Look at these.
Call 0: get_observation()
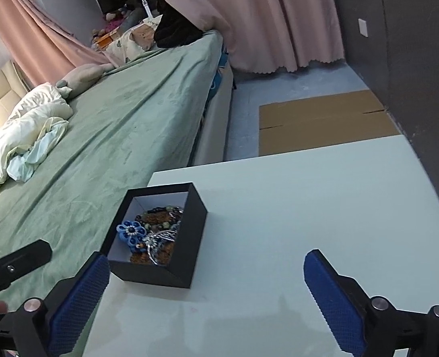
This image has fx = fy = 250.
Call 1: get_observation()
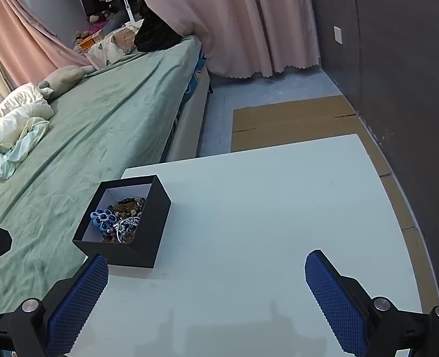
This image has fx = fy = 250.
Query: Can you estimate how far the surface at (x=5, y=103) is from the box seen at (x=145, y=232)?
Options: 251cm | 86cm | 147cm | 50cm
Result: 147cm
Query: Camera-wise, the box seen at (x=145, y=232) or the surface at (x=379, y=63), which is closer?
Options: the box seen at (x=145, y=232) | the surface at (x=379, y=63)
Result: the box seen at (x=145, y=232)
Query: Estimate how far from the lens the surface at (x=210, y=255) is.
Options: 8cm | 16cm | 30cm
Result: 30cm
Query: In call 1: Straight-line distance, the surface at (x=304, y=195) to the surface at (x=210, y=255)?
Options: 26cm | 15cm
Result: 15cm
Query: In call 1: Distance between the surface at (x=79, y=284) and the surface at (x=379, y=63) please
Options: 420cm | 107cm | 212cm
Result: 107cm
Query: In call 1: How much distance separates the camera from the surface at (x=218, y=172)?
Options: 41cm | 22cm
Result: 41cm
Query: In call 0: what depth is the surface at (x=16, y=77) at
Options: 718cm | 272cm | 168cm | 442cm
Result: 168cm
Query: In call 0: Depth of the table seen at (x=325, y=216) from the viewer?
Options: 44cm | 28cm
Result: 28cm
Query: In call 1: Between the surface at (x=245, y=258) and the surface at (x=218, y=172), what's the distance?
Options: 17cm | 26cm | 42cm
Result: 17cm
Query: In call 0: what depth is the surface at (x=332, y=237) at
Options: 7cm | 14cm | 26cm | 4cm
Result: 26cm
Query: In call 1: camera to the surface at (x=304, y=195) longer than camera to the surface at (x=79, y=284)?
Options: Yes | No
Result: Yes
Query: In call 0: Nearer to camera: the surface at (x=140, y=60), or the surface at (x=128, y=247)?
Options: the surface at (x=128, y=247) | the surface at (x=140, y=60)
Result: the surface at (x=128, y=247)
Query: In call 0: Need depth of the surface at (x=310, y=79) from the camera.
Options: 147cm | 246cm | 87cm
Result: 147cm
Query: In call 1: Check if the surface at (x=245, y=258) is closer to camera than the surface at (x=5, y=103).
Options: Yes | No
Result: Yes
